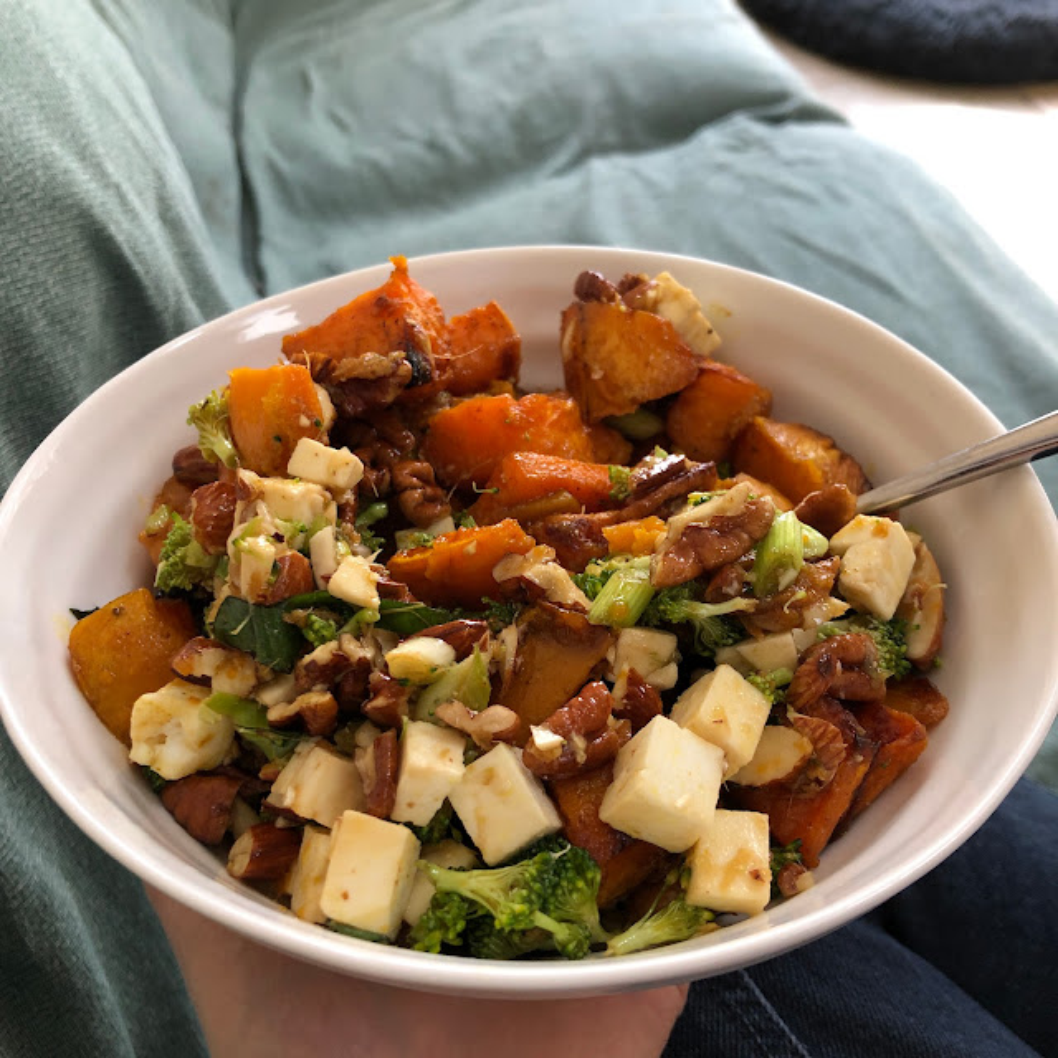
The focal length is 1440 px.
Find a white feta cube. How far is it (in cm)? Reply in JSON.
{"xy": [663, 786], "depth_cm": 24.2}
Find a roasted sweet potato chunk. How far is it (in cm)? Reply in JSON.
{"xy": [128, 653], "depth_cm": 27.5}
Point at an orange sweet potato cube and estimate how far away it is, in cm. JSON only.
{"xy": [794, 458], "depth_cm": 30.9}
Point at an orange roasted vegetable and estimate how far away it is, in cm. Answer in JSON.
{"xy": [505, 433], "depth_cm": 30.8}
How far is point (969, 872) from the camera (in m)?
0.337
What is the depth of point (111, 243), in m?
0.356
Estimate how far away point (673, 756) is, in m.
0.246
